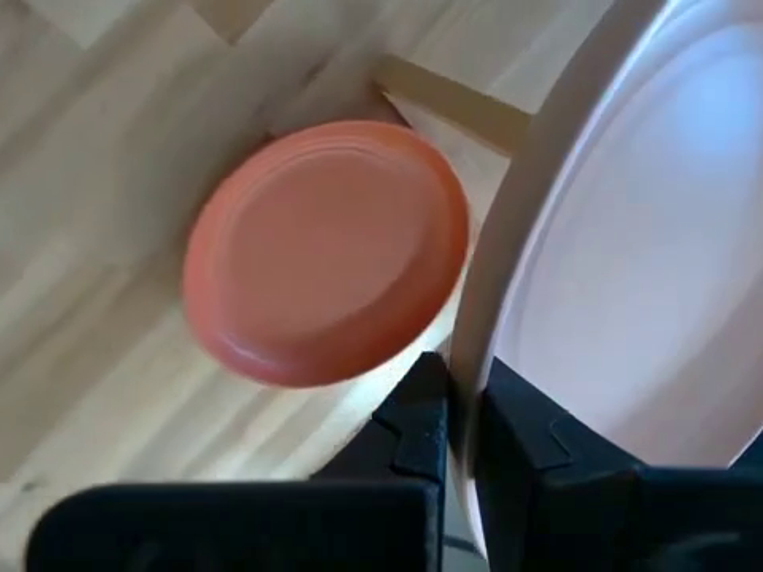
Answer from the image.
To fit around the terracotta red plate at (328, 243), the fingers should spread 192 mm.
